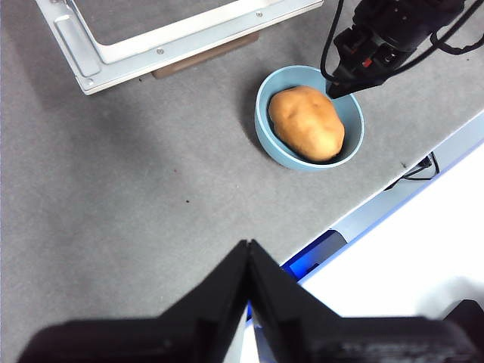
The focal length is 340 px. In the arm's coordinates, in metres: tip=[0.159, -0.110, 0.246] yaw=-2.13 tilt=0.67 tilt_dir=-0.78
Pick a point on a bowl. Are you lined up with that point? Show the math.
Bowl: pixel (277, 153)
Where the gripper would land if lowered straight down: (208, 279)
Gap right in the image ≈ 0.068 m
Gap up in the image ≈ 0.130 m
Image right, in the arm's axes = (cos(yaw), sin(yaw)) = (cos(-2.13), sin(-2.13)) = (-0.531, -0.848)
Image up, in the arm's axes = (-sin(yaw), cos(yaw)) = (0.848, -0.531)
Move = gap right × image right + gap up × image up = 0.068 × (-0.531, -0.848) + 0.130 × (0.848, -0.531) = (0.074, -0.127) m
Target = tip + move = (0.159, -0.110) + (0.074, -0.127) = (0.233, -0.237) m
Distance to move = √(0.074² + (-0.127)²) = 0.147 m
Lined up (within 0.02 m)? 0.147 ≥ 0.02, so no
